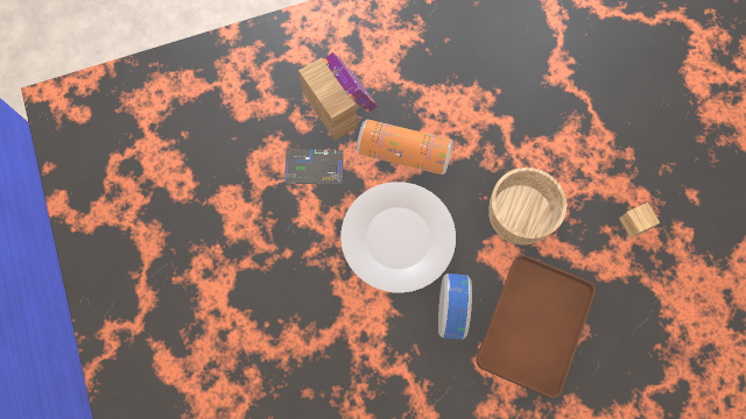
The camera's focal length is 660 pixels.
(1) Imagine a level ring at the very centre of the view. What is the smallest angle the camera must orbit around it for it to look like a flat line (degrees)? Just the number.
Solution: 72
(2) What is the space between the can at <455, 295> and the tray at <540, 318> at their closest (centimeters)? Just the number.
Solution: 2.8
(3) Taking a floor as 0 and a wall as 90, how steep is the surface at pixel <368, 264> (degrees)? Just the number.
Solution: 20
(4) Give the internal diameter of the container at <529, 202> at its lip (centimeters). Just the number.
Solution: 9.3
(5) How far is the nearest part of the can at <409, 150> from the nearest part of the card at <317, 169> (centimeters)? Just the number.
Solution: 2.4
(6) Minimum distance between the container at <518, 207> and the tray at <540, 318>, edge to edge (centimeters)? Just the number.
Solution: 1.6
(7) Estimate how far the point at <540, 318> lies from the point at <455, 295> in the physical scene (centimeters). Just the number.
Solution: 15.2
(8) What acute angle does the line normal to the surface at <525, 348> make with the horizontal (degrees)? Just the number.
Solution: 90
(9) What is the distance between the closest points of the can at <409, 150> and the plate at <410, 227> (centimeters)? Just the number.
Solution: 2.3
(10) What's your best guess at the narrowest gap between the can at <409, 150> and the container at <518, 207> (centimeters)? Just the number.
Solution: 7.2
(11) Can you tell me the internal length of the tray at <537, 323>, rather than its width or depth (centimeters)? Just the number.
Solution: 16.3
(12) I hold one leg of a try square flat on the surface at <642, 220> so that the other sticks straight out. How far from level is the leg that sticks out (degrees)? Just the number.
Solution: 90
